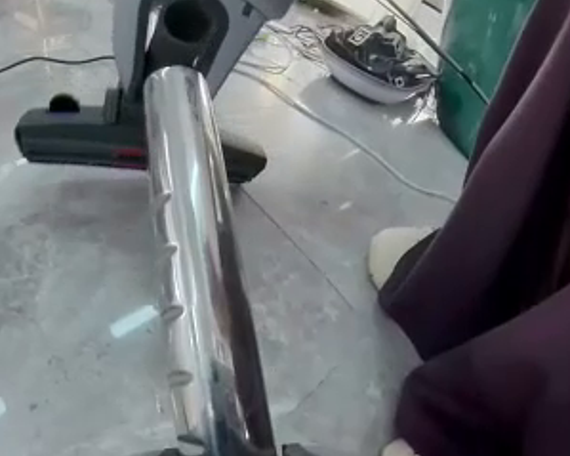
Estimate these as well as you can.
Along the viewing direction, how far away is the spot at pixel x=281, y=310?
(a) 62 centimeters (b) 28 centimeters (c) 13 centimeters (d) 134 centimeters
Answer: b
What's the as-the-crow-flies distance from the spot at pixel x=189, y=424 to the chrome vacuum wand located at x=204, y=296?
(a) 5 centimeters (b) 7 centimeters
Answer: a
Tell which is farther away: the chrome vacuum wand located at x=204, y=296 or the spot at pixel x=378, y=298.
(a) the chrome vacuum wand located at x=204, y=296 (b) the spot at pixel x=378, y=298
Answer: b
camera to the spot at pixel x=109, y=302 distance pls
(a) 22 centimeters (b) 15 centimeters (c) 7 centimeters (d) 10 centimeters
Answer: a
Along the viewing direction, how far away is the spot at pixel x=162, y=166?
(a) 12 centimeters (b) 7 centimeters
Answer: a
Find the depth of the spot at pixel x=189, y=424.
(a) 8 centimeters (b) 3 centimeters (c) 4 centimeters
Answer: a
